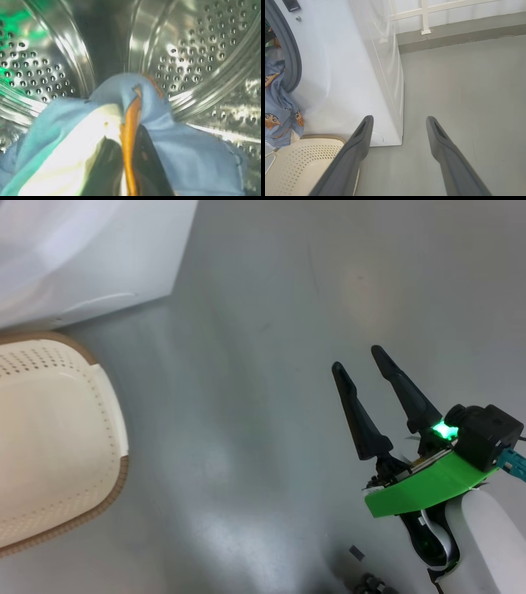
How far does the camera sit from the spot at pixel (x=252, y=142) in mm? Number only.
287
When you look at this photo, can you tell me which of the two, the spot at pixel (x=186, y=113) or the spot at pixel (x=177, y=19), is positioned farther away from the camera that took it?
spot at pixel (x=186, y=113)
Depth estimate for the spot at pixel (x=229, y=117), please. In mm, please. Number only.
324
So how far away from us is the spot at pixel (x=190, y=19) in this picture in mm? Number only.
301
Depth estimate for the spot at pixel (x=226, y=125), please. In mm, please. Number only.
323
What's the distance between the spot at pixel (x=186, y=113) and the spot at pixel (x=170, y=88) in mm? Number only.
47
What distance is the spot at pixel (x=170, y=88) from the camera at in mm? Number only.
351
